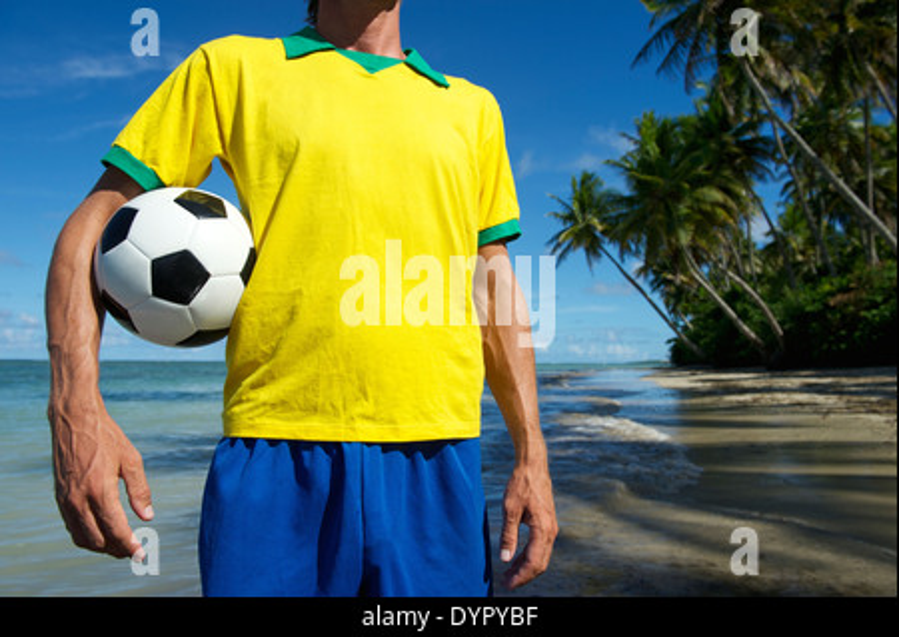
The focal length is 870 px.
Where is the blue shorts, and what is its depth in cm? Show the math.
Pixel: (344, 520)
Edges: (202, 520), (486, 522)
Size in pixels = √((486 - 202)² + (522 - 520)²) = 284 px
True size ≈ 37.8 cm
Depth = focal length × true size / size in pixels = 870 × 37.8 / 284 = 115.8 cm
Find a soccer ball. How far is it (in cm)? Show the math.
Pixel: (174, 266)
Edges: (140, 336), (210, 194)
Size in pixels = √((210 - 140)² + (336 - 194)²) = 158 px
True size ≈ 22.6 cm
Depth = focal length × true size / size in pixels = 870 × 22.6 / 158 = 124.4 cm
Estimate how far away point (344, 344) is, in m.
1.189
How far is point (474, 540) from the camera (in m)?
1.222
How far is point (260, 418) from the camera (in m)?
1.168
